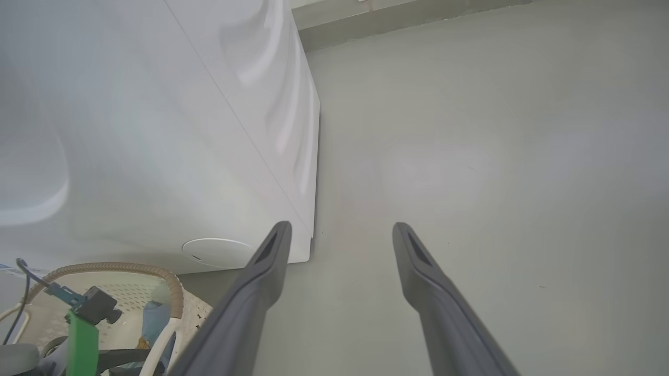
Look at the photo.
From the camera, how far is the washing machine at (157,131)? Reply in plain English.
Answer: It's 18.7 cm away.
Please identify which of the basket at (157,272) and the point at (413,25) is nearest the camera. Reply in plain English.
Answer: The basket at (157,272) is nearer the lens.
distance from camera to the point at (420,172)? Reply in plain English.
Answer: Around 47.6 cm.
Pick the farther one: the point at (134,132) or the point at (473,196). Reply in plain English.
Answer: The point at (473,196) lies farther out.
From this vantage point, how far off is the point at (293,69)? Reply in plain English.
Answer: 45.9 cm or so.
